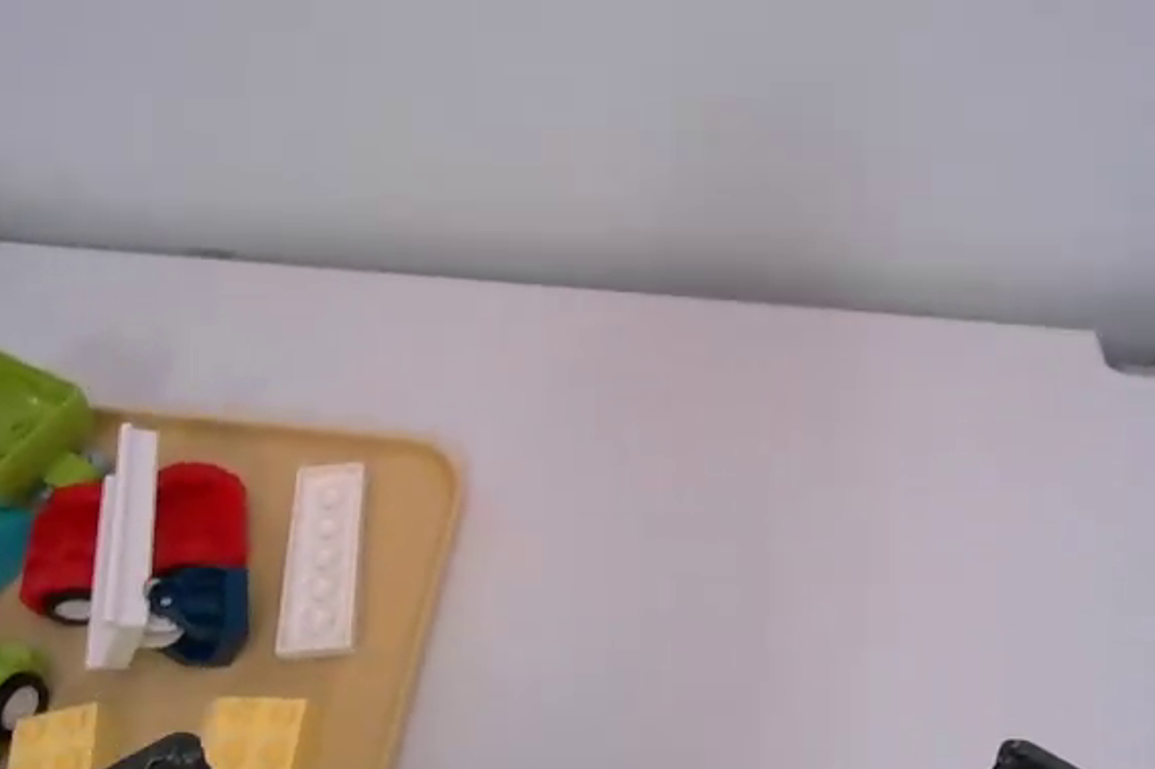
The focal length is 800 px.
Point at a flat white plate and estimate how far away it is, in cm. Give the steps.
Position in the image: (321, 563)
Opposite edges: (287, 557), (360, 564)
Apparent size = sqrt((360 - 287)^2 + (564 - 557)^2) = 73 px
True size: about 3.5 cm
Distance = focal length * true size / apparent size = 800 * 3.5 / 73 = 38.4 cm
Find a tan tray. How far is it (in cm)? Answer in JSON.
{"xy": [388, 632], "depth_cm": 35.0}
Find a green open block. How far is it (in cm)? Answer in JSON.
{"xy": [5, 425], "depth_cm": 38.5}
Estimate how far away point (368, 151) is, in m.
0.439
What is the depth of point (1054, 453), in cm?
39.6
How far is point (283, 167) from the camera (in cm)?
45.5
